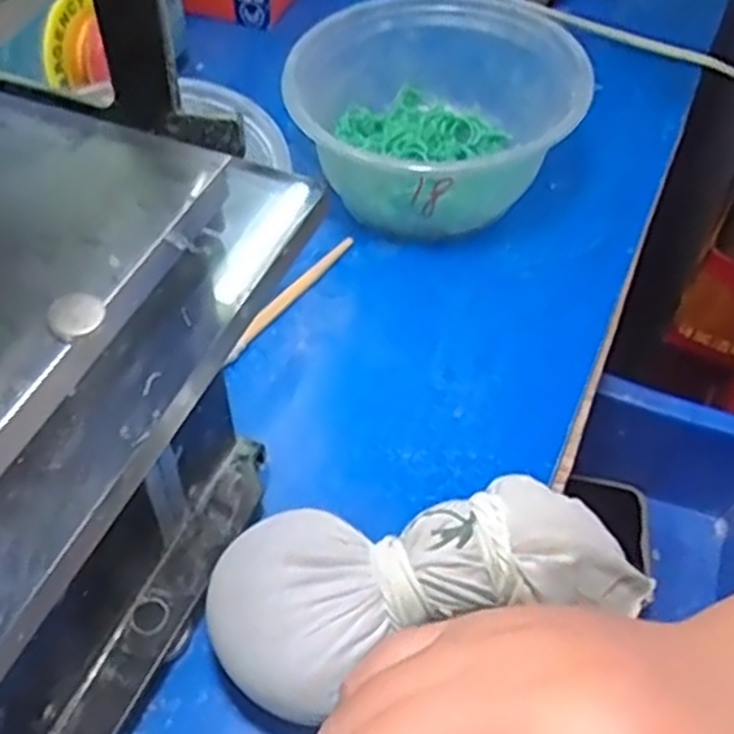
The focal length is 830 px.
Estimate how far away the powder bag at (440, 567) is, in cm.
27.2
